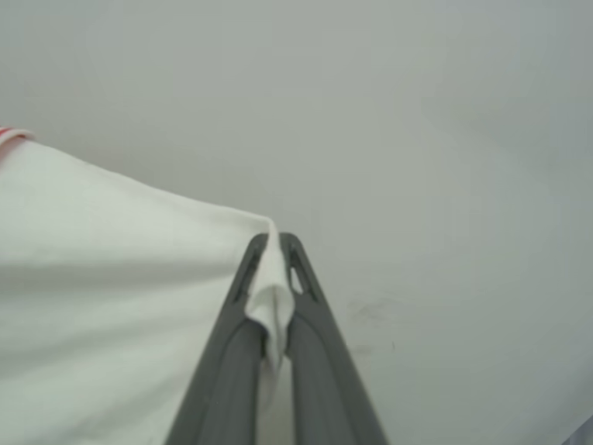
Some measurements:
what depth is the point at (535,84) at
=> 54.1 cm, roughly.
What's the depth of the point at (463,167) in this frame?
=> 58.9 cm or so.
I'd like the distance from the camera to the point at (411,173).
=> It's about 58.9 cm away.
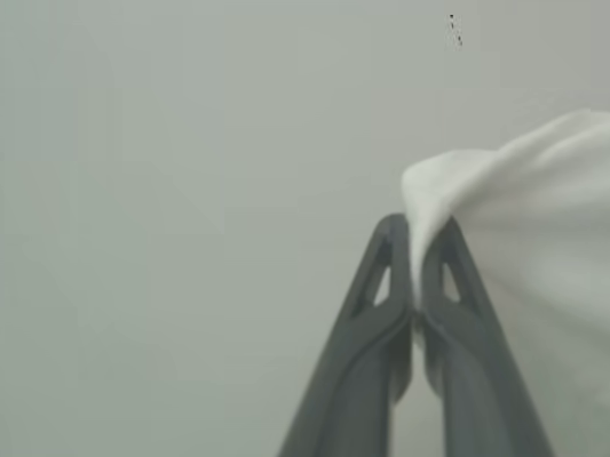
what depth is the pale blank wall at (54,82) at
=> 59.9 cm, roughly.
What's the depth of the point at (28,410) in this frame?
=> 66.5 cm or so.
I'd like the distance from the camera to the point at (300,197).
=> It's about 59.8 cm away.
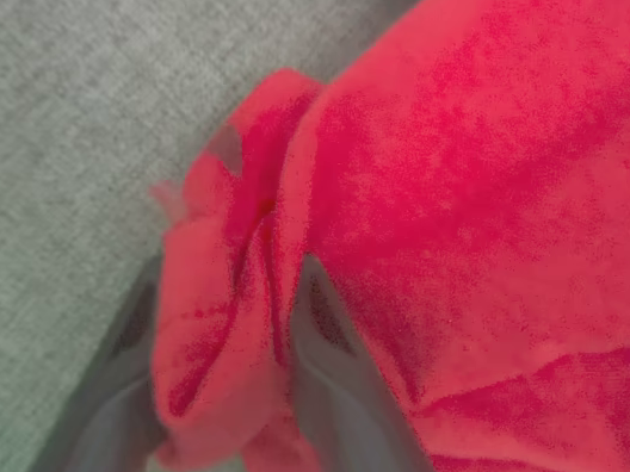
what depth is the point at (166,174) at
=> 9.6 cm, roughly.
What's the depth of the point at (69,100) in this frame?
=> 9.1 cm or so.
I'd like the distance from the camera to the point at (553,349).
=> It's about 10.9 cm away.
